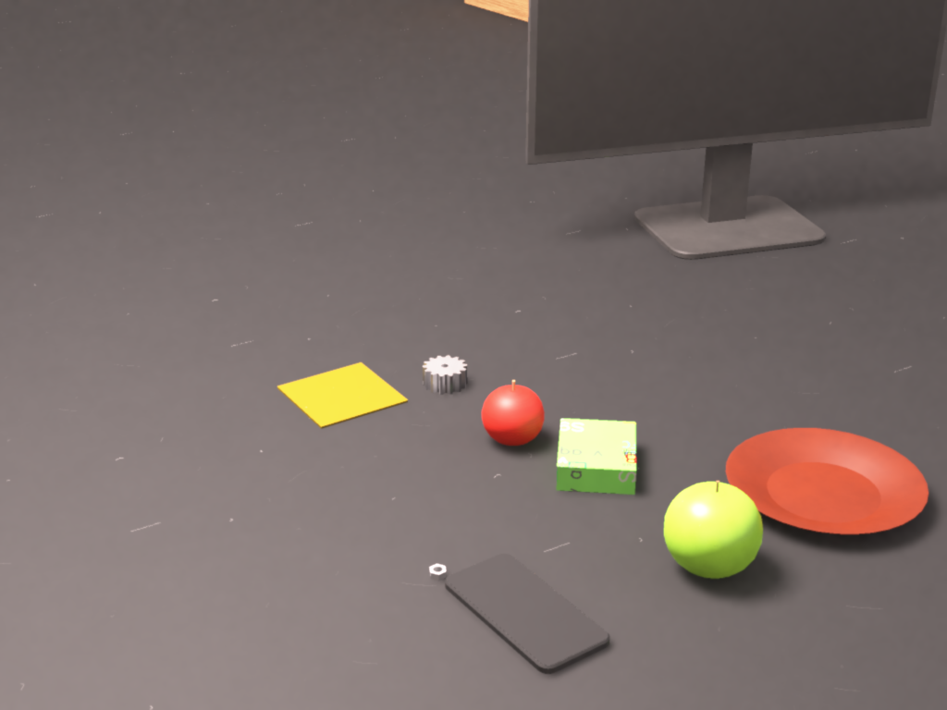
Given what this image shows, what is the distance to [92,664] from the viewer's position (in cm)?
104.4

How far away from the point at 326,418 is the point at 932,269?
82.3cm

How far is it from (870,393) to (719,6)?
0.55m

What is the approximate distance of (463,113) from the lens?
2.31m

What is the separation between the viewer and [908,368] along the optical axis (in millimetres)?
1479

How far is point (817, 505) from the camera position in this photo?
1.23 m

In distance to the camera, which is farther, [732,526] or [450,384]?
[450,384]

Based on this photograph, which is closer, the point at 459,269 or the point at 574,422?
the point at 574,422

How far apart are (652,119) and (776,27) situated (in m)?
0.19

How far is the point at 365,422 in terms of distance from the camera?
1.37 meters

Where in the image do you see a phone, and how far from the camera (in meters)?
(527, 613), 1.087 meters

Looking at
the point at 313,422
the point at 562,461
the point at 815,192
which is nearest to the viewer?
the point at 562,461

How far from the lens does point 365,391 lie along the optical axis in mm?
1426

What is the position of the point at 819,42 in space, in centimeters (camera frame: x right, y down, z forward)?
(44.5, -40.1, 174.8)

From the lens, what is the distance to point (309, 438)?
1.34 m

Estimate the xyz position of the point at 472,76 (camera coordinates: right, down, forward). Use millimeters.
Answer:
(-3, -514, 2510)

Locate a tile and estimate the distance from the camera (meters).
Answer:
(341, 395), 1.419 meters

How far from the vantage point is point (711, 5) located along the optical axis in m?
1.68

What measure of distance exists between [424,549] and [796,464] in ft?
1.23
